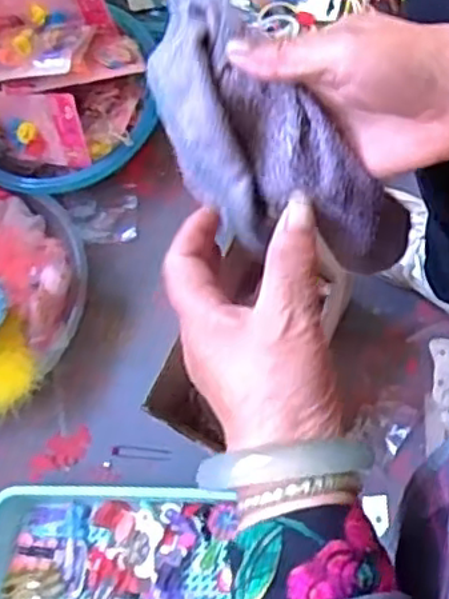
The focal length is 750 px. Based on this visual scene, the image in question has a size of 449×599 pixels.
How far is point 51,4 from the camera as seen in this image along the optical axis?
2.628ft

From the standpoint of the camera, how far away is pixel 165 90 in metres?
0.370

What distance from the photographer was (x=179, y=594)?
0.761m

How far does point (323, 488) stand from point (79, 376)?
0.565m

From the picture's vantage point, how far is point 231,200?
1.240 ft

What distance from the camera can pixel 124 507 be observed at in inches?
30.82

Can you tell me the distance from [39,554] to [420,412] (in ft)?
1.272

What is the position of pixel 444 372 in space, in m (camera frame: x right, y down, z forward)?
(0.151, 0.050, 0.508)

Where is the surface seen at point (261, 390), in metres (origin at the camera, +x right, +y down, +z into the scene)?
(0.017, 0.036, 0.316)

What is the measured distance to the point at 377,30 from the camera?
31.0 centimetres

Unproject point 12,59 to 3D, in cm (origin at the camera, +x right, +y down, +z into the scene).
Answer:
(-20.9, -24.4, 77.8)

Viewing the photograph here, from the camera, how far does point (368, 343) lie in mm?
779

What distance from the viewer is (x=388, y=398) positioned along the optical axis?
76.1 cm

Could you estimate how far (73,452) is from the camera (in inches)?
32.02
